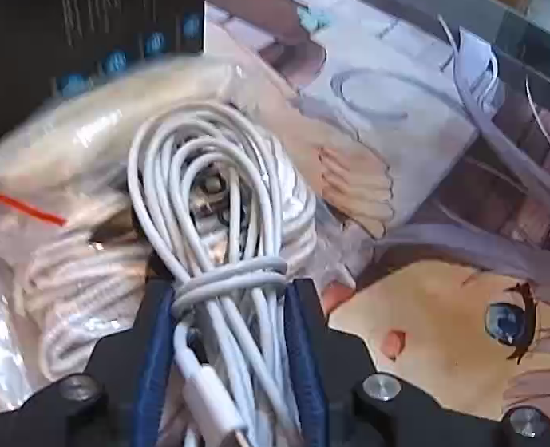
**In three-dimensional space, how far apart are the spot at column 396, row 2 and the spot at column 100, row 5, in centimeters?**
They're about 20.2 centimeters apart.

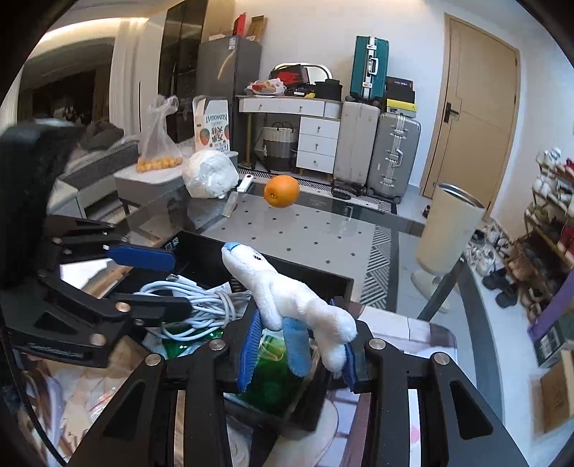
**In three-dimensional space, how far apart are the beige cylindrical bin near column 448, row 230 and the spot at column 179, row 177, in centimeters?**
They're about 96.9 centimeters apart.

